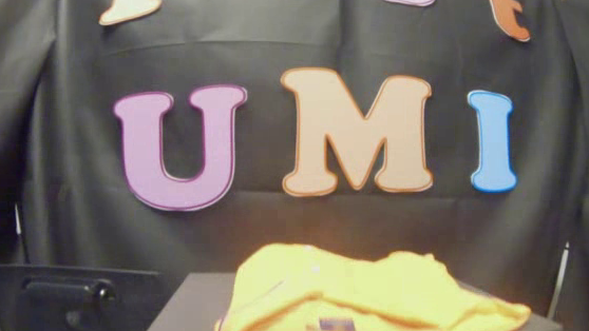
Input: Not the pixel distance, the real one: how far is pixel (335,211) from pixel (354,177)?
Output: 3.7 inches or so.
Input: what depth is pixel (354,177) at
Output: Looks like 29.2 inches.
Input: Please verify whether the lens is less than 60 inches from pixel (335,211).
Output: Yep
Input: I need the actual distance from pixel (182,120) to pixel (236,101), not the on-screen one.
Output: Roughly 4.9 inches in a straight line.
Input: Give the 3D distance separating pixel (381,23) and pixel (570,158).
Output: Roughly 28.7 inches in a straight line.
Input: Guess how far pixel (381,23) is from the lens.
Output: 30.8 inches from the camera.
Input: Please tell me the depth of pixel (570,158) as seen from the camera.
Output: 32.8 inches.
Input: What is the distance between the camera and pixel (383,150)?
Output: I'd estimate 29.7 inches.
